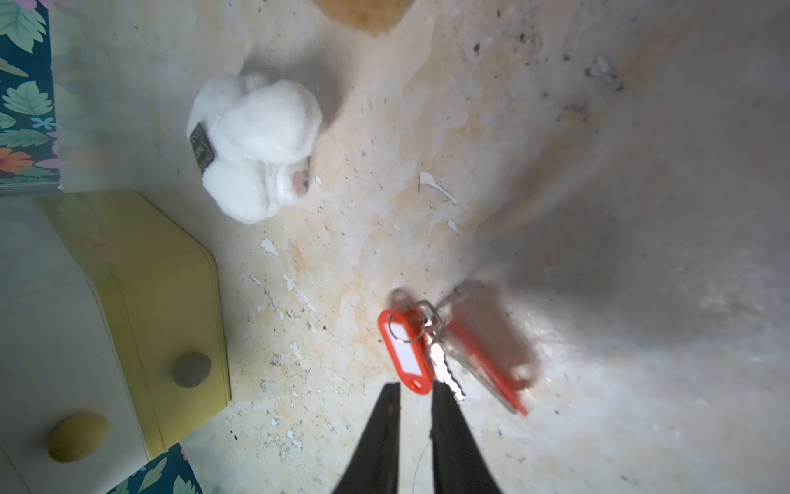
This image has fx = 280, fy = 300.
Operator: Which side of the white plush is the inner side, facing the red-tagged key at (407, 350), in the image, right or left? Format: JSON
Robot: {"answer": "right"}
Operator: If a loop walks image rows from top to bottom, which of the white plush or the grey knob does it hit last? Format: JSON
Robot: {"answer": "the grey knob"}
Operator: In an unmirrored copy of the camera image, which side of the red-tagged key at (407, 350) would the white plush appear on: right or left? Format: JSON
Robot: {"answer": "left"}
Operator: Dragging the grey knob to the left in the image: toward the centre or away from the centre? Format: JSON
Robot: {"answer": "away from the centre"}
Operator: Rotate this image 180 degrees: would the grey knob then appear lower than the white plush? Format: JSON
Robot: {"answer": "no"}
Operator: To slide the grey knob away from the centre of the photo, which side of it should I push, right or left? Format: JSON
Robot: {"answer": "right"}
